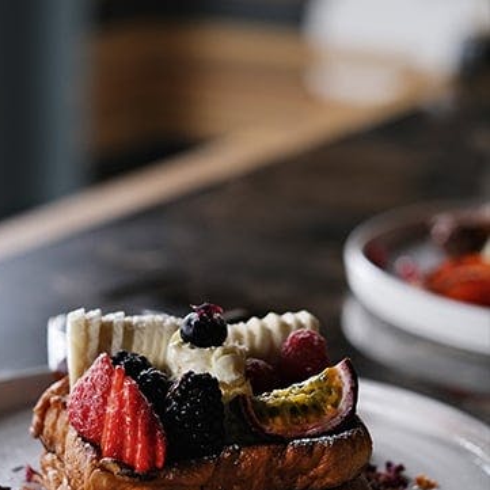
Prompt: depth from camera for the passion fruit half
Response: The passion fruit half lies at roughly 83.9 cm from the camera.

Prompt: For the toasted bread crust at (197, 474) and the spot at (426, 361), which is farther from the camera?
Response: Between the toasted bread crust at (197, 474) and the spot at (426, 361), the more distant from the lens is the spot at (426, 361).

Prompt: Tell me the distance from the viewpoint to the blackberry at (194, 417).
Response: The photo places the blackberry at (194, 417) at a depth of 80.4 cm.

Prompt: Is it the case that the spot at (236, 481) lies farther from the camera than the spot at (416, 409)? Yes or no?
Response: No.

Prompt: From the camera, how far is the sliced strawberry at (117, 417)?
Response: From the look of it, the sliced strawberry at (117, 417) is 80.9 cm from the camera.

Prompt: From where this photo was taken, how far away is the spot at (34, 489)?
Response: The photo places the spot at (34, 489) at a depth of 86.3 cm.

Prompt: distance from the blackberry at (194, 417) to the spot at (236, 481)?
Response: Measured point to point, the blackberry at (194, 417) and the spot at (236, 481) are 2.8 cm apart.

